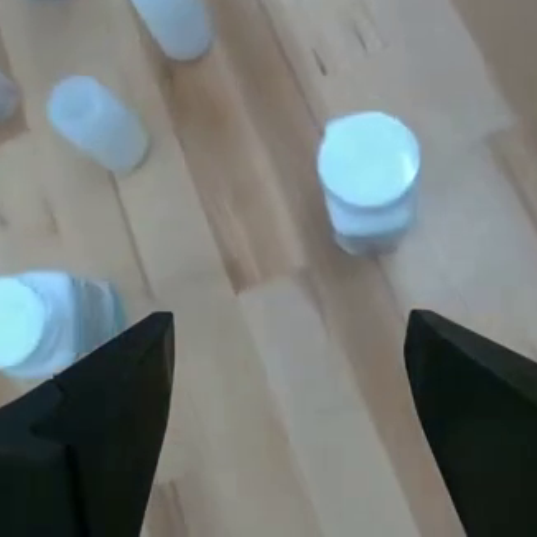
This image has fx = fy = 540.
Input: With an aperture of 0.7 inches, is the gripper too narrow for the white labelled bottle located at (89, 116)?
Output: Yes.
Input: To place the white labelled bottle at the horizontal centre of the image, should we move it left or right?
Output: Right.
